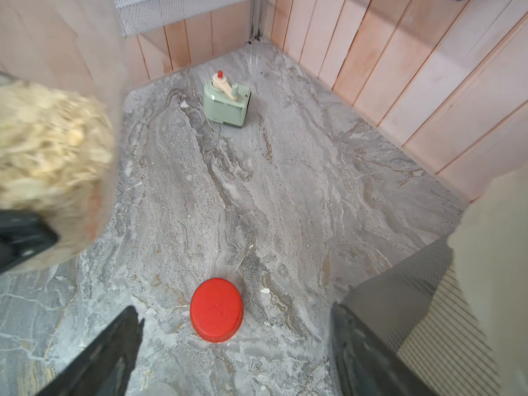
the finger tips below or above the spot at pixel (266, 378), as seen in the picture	above
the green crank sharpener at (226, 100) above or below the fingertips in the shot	above
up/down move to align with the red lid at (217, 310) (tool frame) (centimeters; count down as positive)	17.6
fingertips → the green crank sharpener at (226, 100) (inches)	15.5
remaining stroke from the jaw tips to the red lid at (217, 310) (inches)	5.4
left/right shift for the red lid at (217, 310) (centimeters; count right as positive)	-2.8
